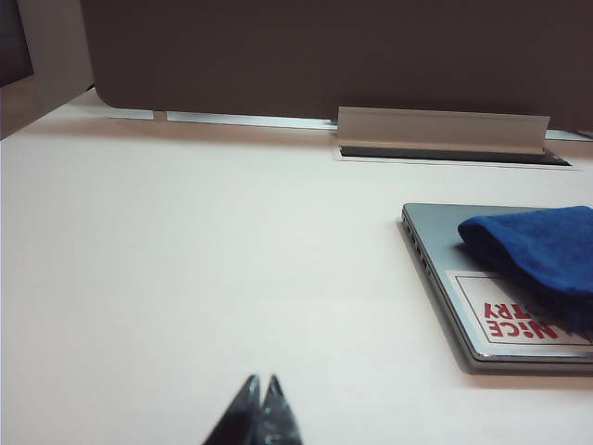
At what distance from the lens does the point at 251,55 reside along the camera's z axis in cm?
71.5

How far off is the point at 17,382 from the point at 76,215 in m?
0.226

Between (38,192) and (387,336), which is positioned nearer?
(387,336)

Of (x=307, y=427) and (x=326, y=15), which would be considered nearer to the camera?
(x=307, y=427)

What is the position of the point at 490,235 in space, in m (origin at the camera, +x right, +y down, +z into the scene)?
(0.162, 0.010, 0.367)

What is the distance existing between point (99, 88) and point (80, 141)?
0.505 feet

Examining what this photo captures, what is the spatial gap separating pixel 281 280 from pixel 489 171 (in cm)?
42.2

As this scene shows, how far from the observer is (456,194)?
56.1 centimetres

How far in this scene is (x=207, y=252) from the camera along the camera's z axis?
409 millimetres

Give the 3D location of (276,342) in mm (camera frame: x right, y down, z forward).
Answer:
(-21, 88, 311)

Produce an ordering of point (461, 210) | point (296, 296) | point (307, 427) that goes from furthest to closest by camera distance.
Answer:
point (461, 210), point (296, 296), point (307, 427)

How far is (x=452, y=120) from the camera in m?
0.728

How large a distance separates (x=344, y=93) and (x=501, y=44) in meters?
0.268

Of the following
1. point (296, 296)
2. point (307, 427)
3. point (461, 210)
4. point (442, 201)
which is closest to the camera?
point (307, 427)

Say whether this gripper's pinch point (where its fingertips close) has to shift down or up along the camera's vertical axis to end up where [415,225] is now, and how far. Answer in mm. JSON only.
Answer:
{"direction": "up", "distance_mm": 36}

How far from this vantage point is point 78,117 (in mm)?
760

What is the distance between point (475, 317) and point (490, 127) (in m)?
0.514

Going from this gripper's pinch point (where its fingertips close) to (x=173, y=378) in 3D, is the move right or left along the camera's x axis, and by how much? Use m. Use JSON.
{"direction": "left", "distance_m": 0.077}

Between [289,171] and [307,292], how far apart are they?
10.66 inches

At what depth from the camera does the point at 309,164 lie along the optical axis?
0.623m

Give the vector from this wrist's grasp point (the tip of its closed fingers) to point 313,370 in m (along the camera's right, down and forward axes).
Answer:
(0.016, 0.063, 0.195)

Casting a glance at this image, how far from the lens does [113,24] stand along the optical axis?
0.698 metres

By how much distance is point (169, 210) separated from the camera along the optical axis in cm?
47.6

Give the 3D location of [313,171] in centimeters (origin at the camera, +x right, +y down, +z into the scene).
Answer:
(1.3, -7.4, 59.9)

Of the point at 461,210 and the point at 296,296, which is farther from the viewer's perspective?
the point at 461,210

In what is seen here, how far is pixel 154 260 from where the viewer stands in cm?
39.1

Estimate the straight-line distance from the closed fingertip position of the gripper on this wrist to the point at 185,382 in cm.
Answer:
20.5
